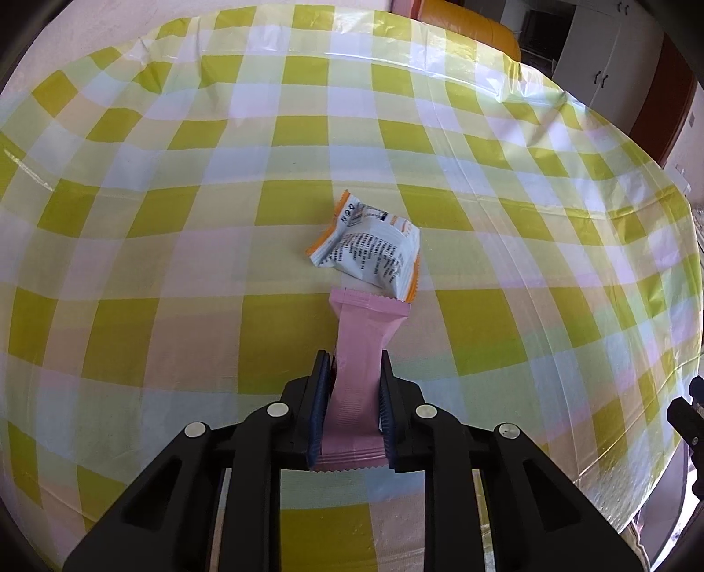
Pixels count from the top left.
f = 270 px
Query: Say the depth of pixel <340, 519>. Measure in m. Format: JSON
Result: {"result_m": 0.090}
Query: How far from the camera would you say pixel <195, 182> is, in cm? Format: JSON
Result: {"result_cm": 19.0}
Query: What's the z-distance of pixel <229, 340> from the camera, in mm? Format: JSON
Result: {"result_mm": 129}
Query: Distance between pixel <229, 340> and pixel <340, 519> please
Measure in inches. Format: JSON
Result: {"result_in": 4.1}
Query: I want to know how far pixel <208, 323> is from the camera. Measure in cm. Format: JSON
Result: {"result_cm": 13.2}
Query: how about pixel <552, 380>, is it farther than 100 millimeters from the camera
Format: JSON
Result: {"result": true}
